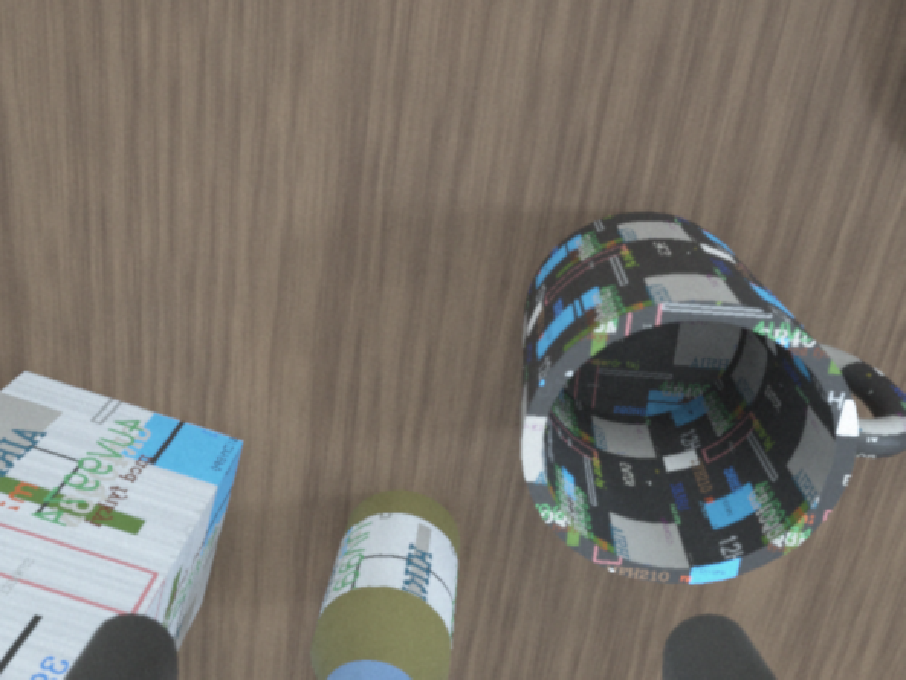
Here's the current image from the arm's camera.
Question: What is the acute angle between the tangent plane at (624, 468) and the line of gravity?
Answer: 1 deg.

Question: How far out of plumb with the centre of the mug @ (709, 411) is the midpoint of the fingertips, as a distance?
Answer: 6 cm.

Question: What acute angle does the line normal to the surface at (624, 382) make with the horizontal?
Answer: 90 deg.

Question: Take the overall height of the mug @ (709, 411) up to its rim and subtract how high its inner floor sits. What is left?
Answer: 8 cm.

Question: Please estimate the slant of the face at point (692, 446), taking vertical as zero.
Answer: 1 deg.

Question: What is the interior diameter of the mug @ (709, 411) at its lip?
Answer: 7 cm.

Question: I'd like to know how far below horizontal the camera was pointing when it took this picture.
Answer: 66 deg.

